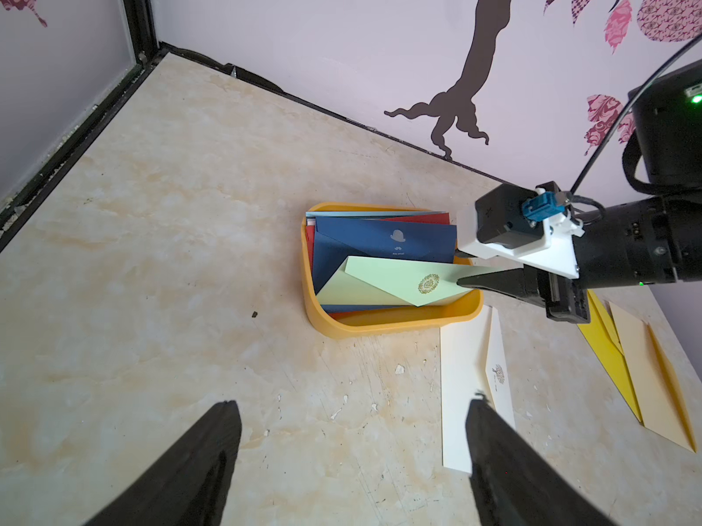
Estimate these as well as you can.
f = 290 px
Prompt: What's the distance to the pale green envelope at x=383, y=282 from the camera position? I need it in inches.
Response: 12.5

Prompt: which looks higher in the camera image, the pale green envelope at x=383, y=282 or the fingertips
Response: The pale green envelope at x=383, y=282

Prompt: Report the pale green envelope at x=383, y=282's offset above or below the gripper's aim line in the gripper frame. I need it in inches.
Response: down by 3.3

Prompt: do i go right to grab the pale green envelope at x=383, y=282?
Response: Yes

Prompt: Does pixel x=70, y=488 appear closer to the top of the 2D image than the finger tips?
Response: No

